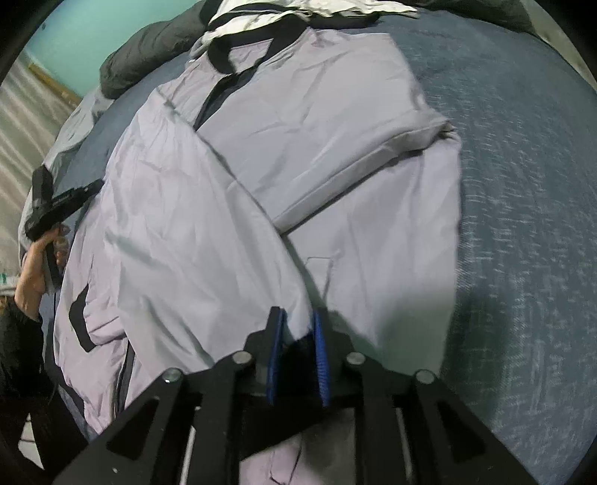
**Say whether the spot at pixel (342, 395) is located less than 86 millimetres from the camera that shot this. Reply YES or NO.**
YES.

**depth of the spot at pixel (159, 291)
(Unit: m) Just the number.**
0.150

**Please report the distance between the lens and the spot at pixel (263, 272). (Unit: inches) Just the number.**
4.9

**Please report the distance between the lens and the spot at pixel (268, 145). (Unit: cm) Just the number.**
16.9

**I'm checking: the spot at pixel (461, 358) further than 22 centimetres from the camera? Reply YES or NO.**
NO.

